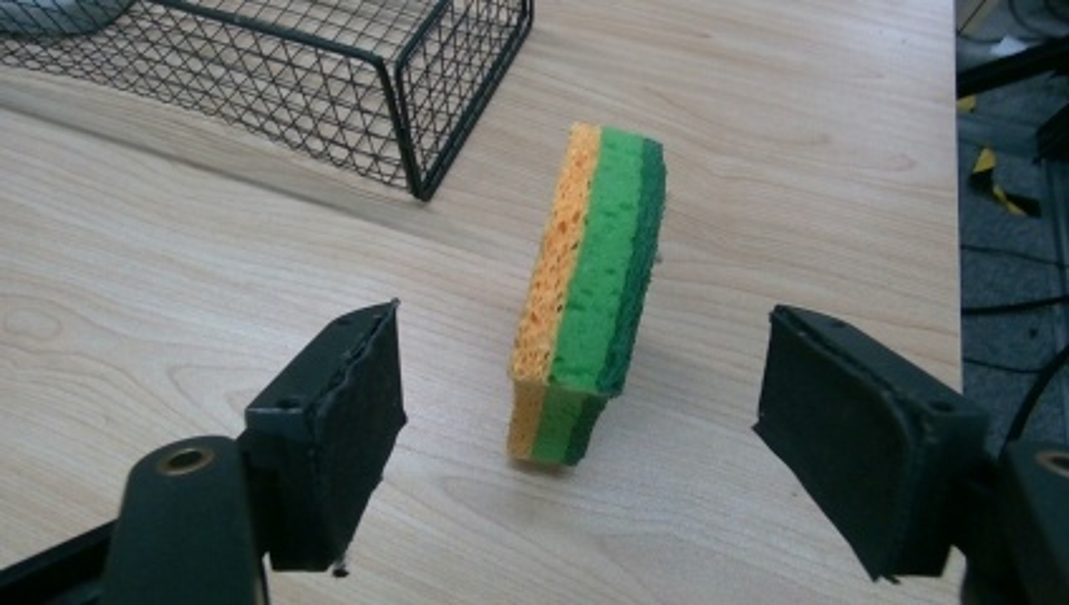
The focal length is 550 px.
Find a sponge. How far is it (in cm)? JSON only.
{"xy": [593, 291], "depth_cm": 12.2}
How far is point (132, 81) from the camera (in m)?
0.290
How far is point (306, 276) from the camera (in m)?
0.237
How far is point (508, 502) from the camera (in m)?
0.194
